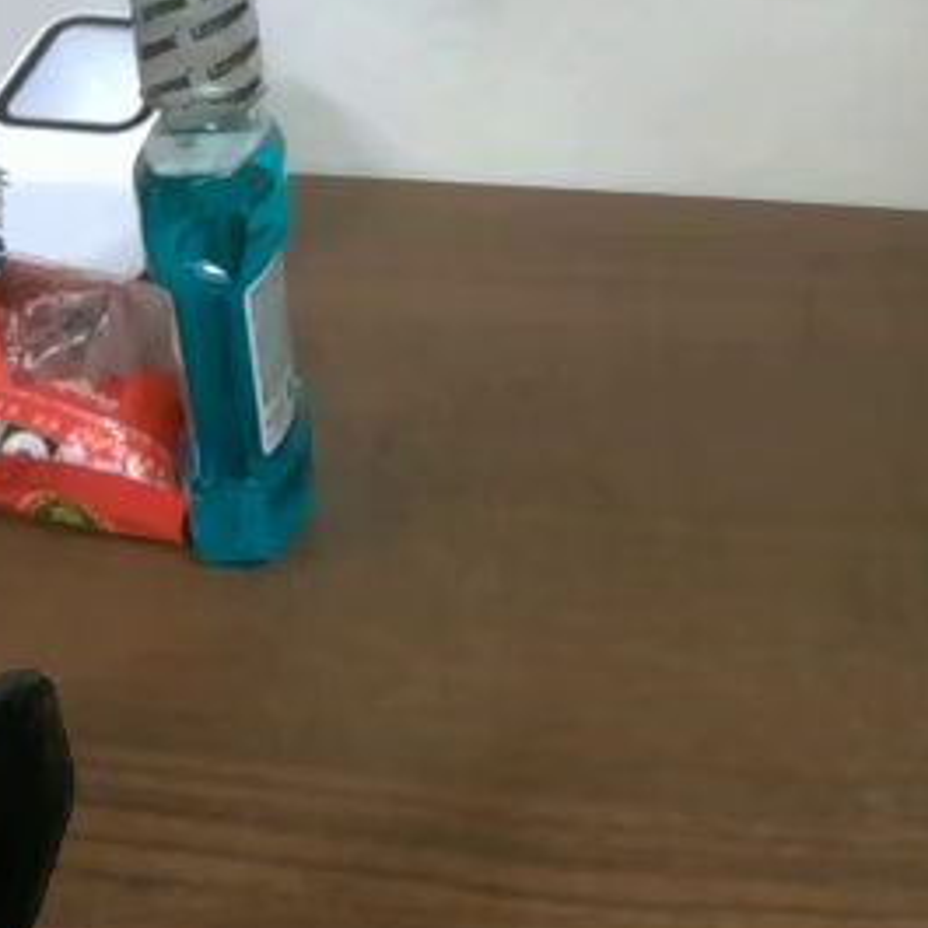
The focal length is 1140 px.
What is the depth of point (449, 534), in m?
0.376
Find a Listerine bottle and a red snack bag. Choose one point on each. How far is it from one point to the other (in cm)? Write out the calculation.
Listerine bottle: pixel (215, 169), depth ~ 29.7 cm
Red snack bag: pixel (43, 439), depth ~ 34.7 cm
Difference in the image plane ~ 10.4 cm
Depth difference = 34.7 - 29.7 = 5.0 cm
Distance = sqrt(difference in the image plane**2 + depth difference**2) = sqrt(10.4**2 + 5.0**2) = 11.5 cm
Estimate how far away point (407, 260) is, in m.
0.552
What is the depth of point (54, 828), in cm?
9.4
